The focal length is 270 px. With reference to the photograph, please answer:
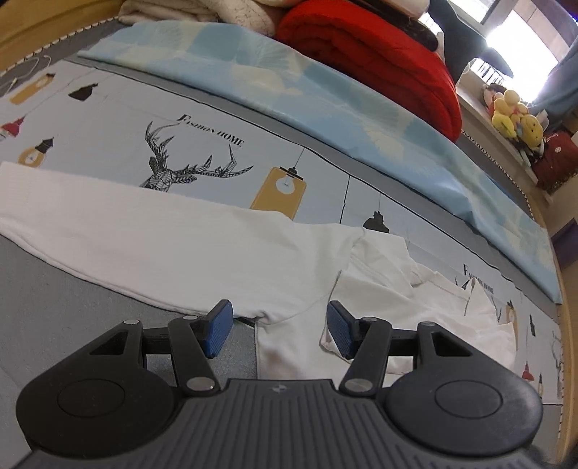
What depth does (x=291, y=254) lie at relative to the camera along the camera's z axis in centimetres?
34.7

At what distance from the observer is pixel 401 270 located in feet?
1.197

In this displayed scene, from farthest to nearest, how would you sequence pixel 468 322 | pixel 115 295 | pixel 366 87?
pixel 366 87 > pixel 468 322 > pixel 115 295

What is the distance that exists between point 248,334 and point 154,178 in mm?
240

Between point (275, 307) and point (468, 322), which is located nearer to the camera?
point (275, 307)

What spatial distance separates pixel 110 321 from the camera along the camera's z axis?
8.96 inches

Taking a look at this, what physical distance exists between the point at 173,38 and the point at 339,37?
1.367ft

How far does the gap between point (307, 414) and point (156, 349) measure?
6.2 cm

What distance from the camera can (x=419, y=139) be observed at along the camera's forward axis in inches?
23.77

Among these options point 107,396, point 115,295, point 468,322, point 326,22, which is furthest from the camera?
point 326,22

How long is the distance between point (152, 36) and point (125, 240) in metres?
0.605

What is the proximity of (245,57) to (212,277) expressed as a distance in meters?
0.531

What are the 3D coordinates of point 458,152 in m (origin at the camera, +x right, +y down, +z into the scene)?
(0.508, -0.252, 0.615)

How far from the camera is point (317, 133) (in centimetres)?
50.2

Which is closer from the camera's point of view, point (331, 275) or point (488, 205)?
point (331, 275)

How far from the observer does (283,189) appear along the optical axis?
403 mm

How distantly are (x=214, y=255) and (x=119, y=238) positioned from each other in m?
0.118

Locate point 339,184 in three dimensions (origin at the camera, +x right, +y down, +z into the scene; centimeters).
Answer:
(10.1, -9.7, 45.5)

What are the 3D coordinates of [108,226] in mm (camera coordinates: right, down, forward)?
(-209, -18, 277)

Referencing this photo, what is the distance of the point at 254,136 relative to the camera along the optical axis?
44.5 centimetres

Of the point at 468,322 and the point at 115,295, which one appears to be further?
the point at 468,322

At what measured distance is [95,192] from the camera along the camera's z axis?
0.290 meters

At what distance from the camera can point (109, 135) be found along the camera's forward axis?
342 mm
